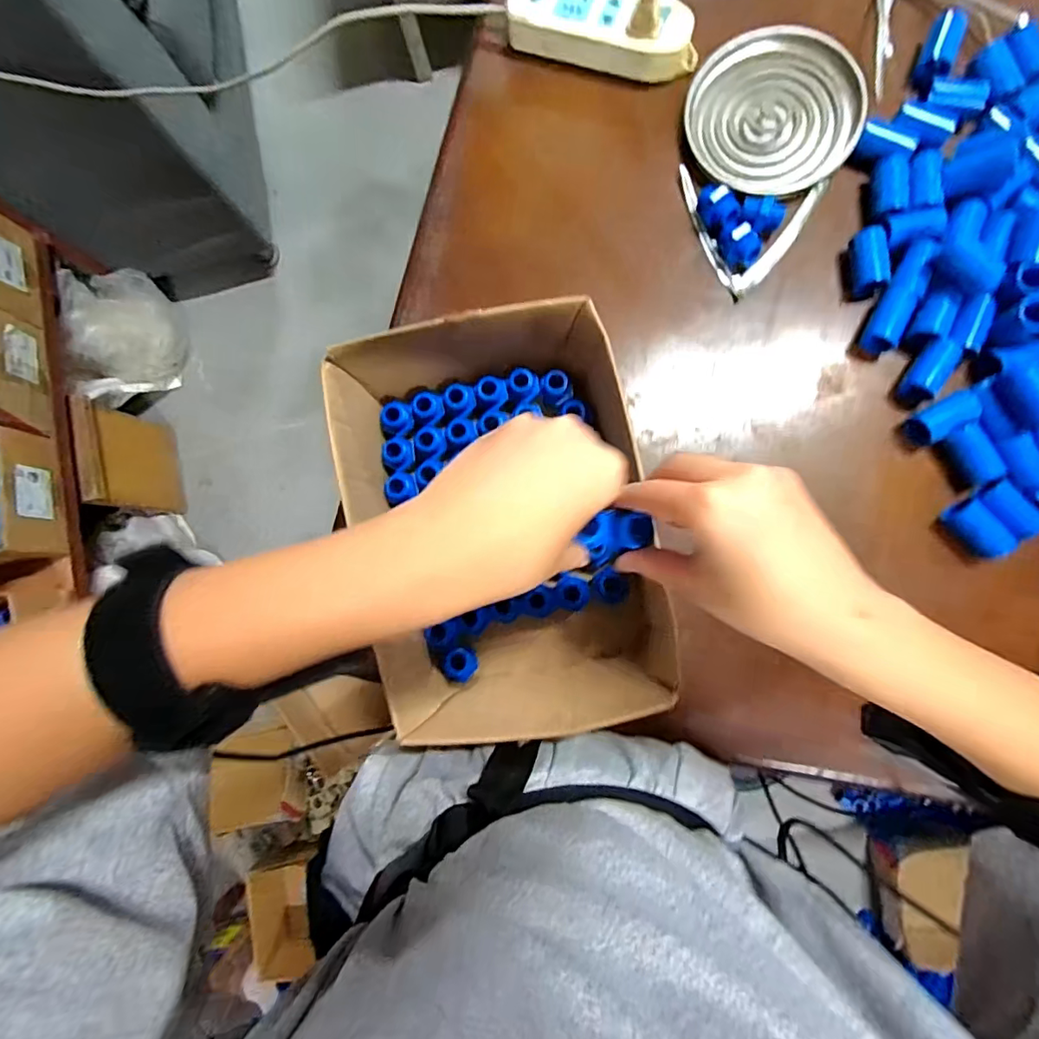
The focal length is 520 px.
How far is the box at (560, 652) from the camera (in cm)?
40.1
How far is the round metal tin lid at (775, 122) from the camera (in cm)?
45.2
